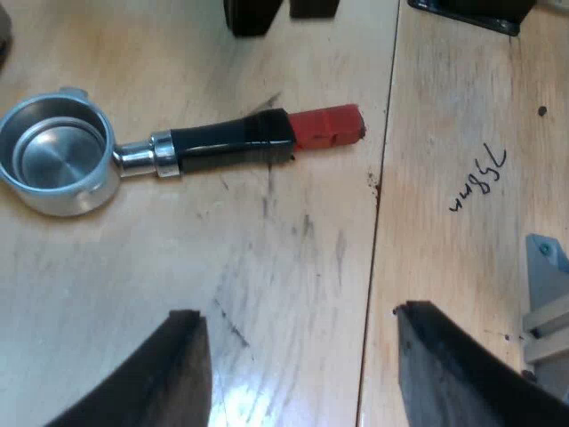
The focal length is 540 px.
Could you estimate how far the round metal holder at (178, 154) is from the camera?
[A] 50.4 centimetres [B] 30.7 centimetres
B
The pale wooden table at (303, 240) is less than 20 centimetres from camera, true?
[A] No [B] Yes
A
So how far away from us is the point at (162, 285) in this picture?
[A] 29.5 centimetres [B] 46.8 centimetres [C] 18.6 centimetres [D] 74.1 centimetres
A
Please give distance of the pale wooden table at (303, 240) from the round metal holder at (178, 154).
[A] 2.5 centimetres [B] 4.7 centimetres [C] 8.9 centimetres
C
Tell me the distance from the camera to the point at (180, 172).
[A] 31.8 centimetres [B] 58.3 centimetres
A
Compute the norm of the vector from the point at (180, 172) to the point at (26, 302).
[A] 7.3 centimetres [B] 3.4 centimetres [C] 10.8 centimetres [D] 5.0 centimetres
C
